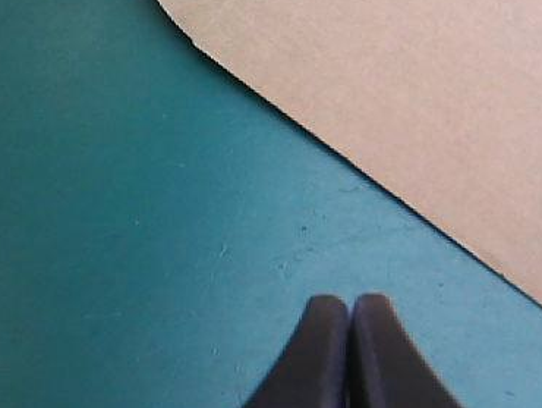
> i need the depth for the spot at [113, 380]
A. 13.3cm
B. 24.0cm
B
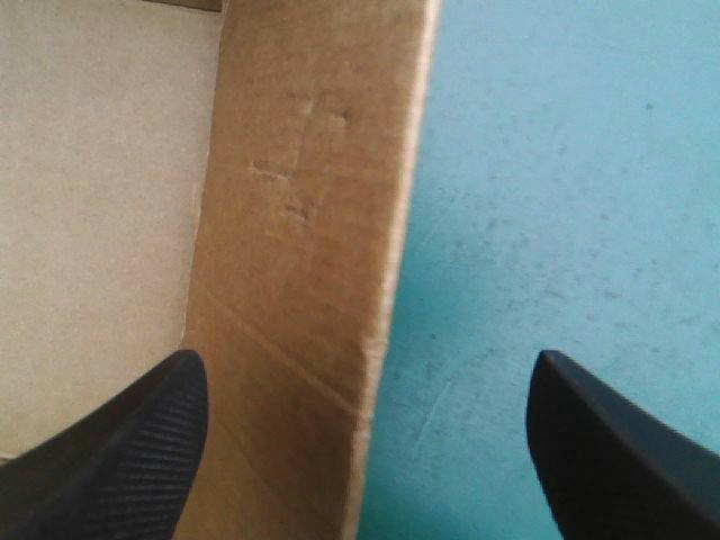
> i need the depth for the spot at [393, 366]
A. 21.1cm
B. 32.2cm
A
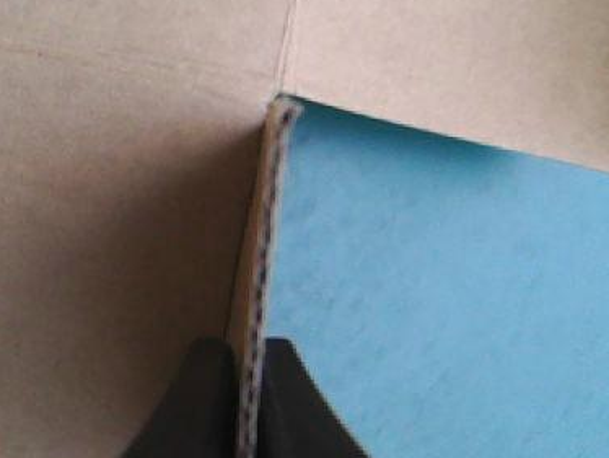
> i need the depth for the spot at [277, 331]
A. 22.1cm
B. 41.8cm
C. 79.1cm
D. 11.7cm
A
